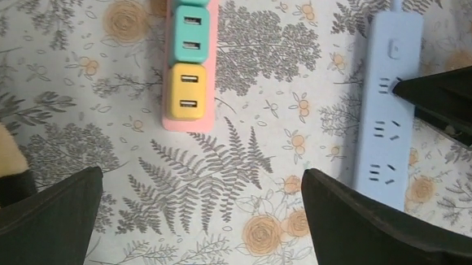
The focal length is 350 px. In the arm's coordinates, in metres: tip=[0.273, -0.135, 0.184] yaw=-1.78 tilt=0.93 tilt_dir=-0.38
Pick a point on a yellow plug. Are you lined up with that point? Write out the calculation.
Yellow plug: pixel (187, 74)
Where the gripper would land if it went straight down: (164, 156)
Error right in the image ≈ 0.009 m
Error up in the image ≈ 0.061 m
Image right, in the arm's axes = (cos(yaw), sin(yaw)) = (cos(-1.78), sin(-1.78)) = (-0.208, -0.978)
Image up, in the arm's axes = (-sin(yaw), cos(yaw)) = (0.978, -0.208)
Move = error right × image right + error up × image up = 0.009 × (-0.208, -0.978) + 0.061 × (0.978, -0.208) = (0.058, -0.021) m
Target = tip + move = (0.273, -0.135) + (0.058, -0.021) = (0.331, -0.156) m
Distance to move = √(0.058² + (-0.021)²) = 0.062 m
Lined up (within 0.02 m)? 0.062 ≥ 0.02, so no
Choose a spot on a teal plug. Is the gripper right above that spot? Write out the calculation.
Teal plug: pixel (190, 23)
Where the gripper would land if it went straight down: (164, 156)
Error right in the image ≈ 0.011 m
Error up in the image ≈ 0.099 m
Image right, in the arm's axes = (cos(yaw), sin(yaw)) = (cos(-1.78), sin(-1.78)) = (-0.208, -0.978)
Image up, in the arm's axes = (-sin(yaw), cos(yaw)) = (0.978, -0.208)
Move = error right × image right + error up × image up = 0.011 × (-0.208, -0.978) + 0.099 × (0.978, -0.208) = (0.095, -0.031) m
Target = tip + move = (0.273, -0.135) + (0.095, -0.031) = (0.368, -0.166) m
Distance to move = √(0.095² + (-0.031)²) = 0.100 m
Lined up (within 0.02 m)? 0.100 ≥ 0.02, so no
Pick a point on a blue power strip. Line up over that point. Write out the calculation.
Blue power strip: pixel (391, 63)
Where the gripper would land if it went straight down: (164, 156)
Error right in the image ≈ 0.221 m
Error up in the image ≈ 0.090 m
Image right, in the arm's axes = (cos(yaw), sin(yaw)) = (cos(-1.78), sin(-1.78)) = (-0.208, -0.978)
Image up, in the arm's axes = (-sin(yaw), cos(yaw)) = (0.978, -0.208)
Move = error right × image right + error up × image up = 0.221 × (-0.208, -0.978) + 0.090 × (0.978, -0.208) = (0.042, -0.235) m
Target = tip + move = (0.273, -0.135) + (0.042, -0.235) = (0.315, -0.370) m
Distance to move = √(0.042² + (-0.235)²) = 0.239 m
Lined up to begin with (within 0.02 m)? 0.239 ≥ 0.02, so no
